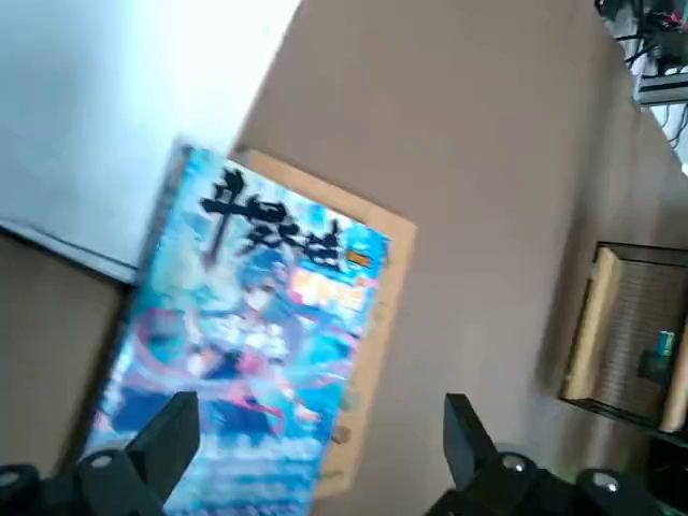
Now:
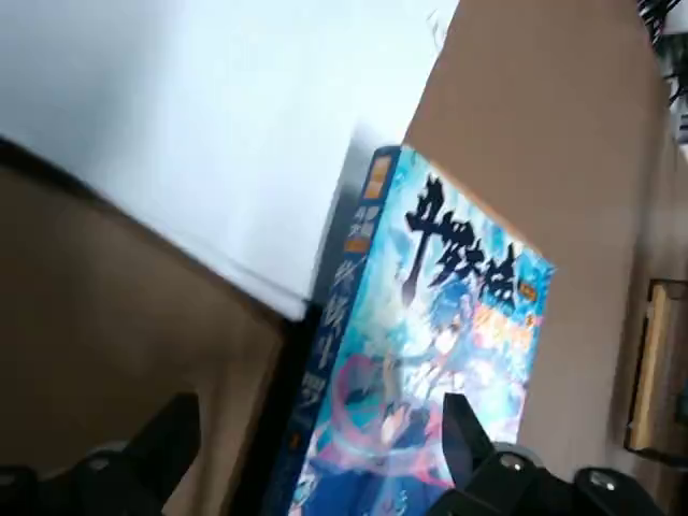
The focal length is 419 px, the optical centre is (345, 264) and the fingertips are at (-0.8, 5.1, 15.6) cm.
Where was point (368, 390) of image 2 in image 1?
[171, 335]
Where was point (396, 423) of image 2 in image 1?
[205, 360]
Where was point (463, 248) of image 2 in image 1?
[274, 225]
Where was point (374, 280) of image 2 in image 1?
[169, 251]
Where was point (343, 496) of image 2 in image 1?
[151, 411]
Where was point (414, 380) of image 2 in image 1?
[222, 328]
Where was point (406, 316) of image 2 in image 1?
[208, 279]
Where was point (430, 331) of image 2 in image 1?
[237, 291]
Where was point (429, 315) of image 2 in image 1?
[235, 278]
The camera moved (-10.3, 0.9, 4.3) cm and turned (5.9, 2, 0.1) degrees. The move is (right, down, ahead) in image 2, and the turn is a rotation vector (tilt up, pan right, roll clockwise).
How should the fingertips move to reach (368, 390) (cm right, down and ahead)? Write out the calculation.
Match in image 1: (171, 335)
Lens distortion: small
Corrected for the turn = (171, 335) rotated by (-5.9, -2, -0.1) degrees = (149, 382)
Parallax in x = 149 - 368 = -219 px
Pixels from centre = 149 - 345 = -196 px
Depth = (focal length × move right - pixels from centre × move ahead) / parallax = (419 × (-10.3) - (-196) × 4.3) / (-219) = (-4315.7 - (-842.8)) / (-219) = -3472.9 / (-219) = 15.9 cm
Right of the camera = (x - centre x) × depth / focal length = (368 - 345) × 15.9 / 419 = 0.9 cm
Down from the camera = (y - centre y) × depth / focal length = (390 - 264) × 15.9 / 419 = 4.8 cm
Offset = (right, down, depth) - fingertips = (0.9, 4.8, 15.9) - (-0.8, 5.1, 15.6) = (1.7, -0.3, 0.3) cm
Between the fingers? yes
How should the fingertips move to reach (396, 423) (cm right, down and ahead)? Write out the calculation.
Match in image 1: (205, 360)
Lens distortion: small
Corrected for the turn = (205, 360) rotated by (-5.9, -2, -0.1) degrees = (184, 408)
Parallax in x = 184 - 396 = -212 px
Pixels from centre = 184 - 345 = -161 px
Depth = (focal length × move right - pixels from centre × move ahead) / parallax = (419 × (-10.3) - (-161) × 4.3) / (-212) = (-4315.7 - (-692.3)) / (-212) = -3623.4 / (-212) = 17.1 cm
Right of the camera = (x - centre x) × depth / focal length = (396 - 345) × 17.1 / 419 = 2.1 cm
Down from the camera = (y - centre y) × depth / focal length = (423 - 264) × 17.1 / 419 = 6.5 cm
Offset = (right, down, depth) - fingertips = (2.1, 6.5, 17.1) - (-0.8, 5.1, 15.6) = (2.9, 1.4, 1.5) cm
Between the fingers? maybe
